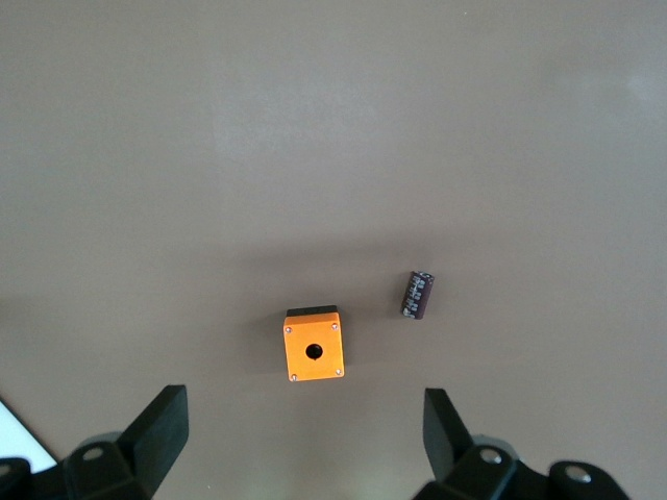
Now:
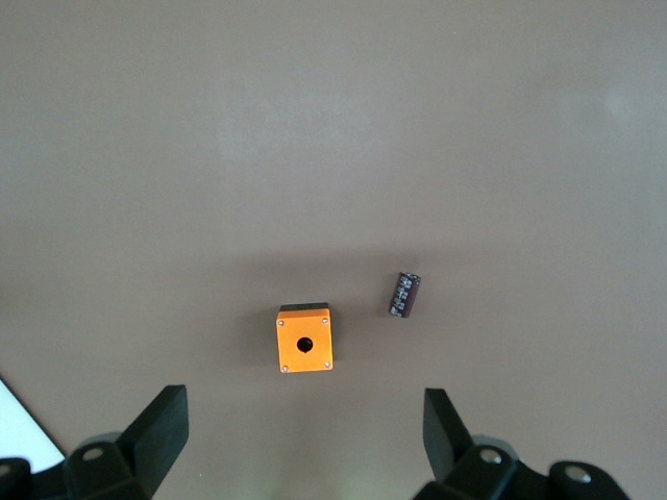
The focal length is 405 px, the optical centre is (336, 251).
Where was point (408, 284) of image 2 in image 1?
[420, 284]
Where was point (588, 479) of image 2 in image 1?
on the gripper
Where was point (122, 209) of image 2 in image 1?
[116, 213]
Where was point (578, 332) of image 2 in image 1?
[600, 328]
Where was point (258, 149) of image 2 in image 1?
[258, 145]
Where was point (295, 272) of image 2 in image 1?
[301, 274]
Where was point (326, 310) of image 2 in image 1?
[336, 315]
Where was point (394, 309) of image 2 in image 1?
[407, 311]
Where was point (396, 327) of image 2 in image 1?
[409, 329]
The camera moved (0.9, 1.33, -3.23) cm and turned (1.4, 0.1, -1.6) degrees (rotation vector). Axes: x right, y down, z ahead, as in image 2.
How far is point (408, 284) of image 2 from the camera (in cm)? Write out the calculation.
Match in image 1: (420, 284)
Lens distortion: small
Without the rotation = (420, 284) rotated by (-1.4, -0.1, 1.6) degrees = (418, 296)
Disparity in y = 296 - 284 = 12 px
Pixels from centre = 296 - 251 = 45 px
Depth = (focal length * move down - pixels from centre * move ahead) / disparity = (405 * 1.33 - 45 * (-3.23)) / 12 = (538.65 - (-145.35)) / 12 = 684 / 12 = 57.0 cm
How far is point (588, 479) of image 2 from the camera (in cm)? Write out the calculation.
Match in image 1: it moves with the camera, so can't triangulate
Depth ≈ 9.2 cm
